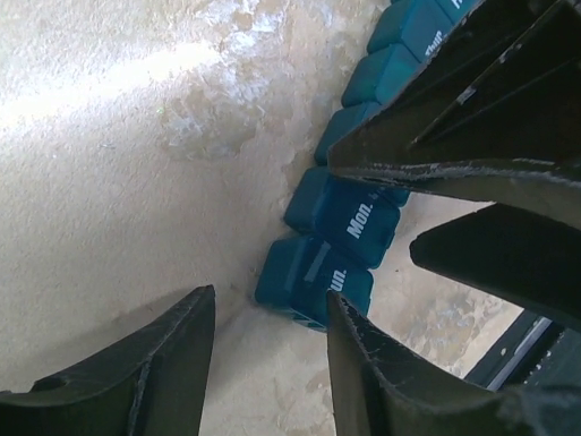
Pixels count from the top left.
Input: i need the depth for the spot at pixel 310,255
I need it in mm.
Output: 157 millimetres.
Input: What's the spatial distance between the spot at pixel 424,391 and the spot at pixel 67,30 (mm)?
Output: 138 millimetres.
Input: What's the range from the camera to the spot at pixel 127,405 (mm)?
Output: 70 millimetres.
Input: Guess how far the spot at pixel 424,391 is from the lens. I need it in mm.
Output: 70 millimetres.
Input: Find the difference in distance from the camera, the spot at pixel 561,261 versus the spot at pixel 423,375. I need it in mm.
Output: 72 millimetres.
Input: how far is it the spot at pixel 127,405 to the spot at pixel 310,255
I need it in mm.
Output: 95 millimetres.
Input: how far away is the spot at pixel 141,325 from the spot at pixel 561,261
I need it in mm.
Output: 146 millimetres.
